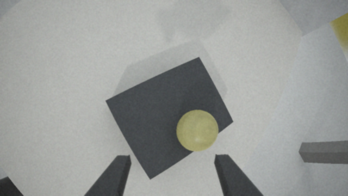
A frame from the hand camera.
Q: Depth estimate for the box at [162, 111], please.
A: It's about 18.2 centimeters away.
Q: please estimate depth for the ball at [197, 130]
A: It's roughly 14.7 centimeters from the lens.
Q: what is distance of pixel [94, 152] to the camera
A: I'd estimate 19.1 centimeters.
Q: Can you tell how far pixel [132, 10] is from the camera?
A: About 24.4 centimeters.
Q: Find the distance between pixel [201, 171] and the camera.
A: Close to 23.1 centimeters.
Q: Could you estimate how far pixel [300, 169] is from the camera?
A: Around 117.2 centimeters.
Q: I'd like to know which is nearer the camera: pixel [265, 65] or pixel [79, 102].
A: It looks like pixel [79, 102] is nearer.
